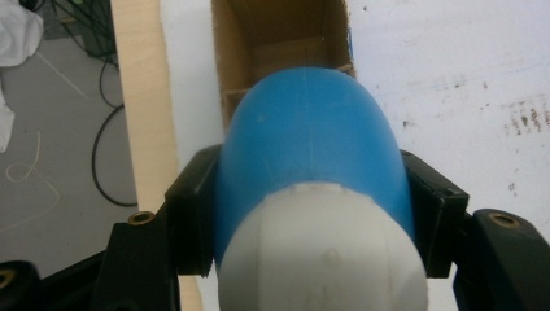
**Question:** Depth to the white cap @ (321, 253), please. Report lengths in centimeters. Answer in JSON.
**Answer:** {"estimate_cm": 5.3}

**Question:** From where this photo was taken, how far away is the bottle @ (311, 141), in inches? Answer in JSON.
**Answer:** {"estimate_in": 2.9}

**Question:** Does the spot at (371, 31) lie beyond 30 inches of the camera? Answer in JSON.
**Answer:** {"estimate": false}

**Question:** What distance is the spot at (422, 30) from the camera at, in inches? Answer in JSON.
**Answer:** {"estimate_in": 13.6}

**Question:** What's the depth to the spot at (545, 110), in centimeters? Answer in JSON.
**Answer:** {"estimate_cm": 32.7}

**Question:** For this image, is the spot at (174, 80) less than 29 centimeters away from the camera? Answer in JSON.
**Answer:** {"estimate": false}

